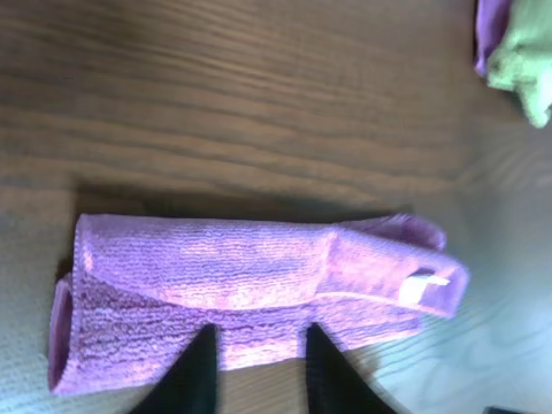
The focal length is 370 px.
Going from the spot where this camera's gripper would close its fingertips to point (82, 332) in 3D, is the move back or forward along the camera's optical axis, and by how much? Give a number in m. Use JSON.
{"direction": "forward", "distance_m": 0.062}

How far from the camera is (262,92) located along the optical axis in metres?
0.24

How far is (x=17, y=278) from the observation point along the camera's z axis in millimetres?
160

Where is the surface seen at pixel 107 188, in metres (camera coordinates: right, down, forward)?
(-0.085, -0.010, 0.183)

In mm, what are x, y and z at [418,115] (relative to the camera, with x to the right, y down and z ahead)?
(133, -86, 357)

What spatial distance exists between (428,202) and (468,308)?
0.526 ft

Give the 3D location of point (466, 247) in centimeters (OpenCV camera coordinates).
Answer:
(21.5, 4.6, 43.4)

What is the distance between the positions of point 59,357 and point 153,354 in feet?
0.14

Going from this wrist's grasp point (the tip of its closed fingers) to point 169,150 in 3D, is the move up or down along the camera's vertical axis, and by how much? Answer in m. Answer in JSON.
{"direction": "up", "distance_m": 0.065}

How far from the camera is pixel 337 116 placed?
0.29m

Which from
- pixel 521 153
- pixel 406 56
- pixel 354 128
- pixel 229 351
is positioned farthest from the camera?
pixel 521 153

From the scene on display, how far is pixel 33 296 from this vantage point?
0.16 metres

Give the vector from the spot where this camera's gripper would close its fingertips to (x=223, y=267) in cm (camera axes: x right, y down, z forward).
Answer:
(-2.0, -0.3, 9.4)

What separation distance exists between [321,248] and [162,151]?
0.362 ft

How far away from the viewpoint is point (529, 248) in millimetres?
562

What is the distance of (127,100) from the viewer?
187 millimetres

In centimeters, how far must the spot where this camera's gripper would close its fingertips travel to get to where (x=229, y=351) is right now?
12.4

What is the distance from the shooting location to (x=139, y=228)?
165mm

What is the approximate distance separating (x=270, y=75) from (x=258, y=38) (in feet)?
0.08

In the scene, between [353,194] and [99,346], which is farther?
[353,194]

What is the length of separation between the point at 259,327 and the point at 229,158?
0.339ft

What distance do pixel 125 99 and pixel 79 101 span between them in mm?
22

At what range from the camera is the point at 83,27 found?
0.17 m

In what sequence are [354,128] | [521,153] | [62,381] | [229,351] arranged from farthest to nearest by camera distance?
[521,153], [354,128], [229,351], [62,381]

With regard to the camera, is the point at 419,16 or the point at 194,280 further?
the point at 419,16

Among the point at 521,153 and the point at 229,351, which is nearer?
the point at 229,351

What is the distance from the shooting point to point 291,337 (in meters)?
0.24
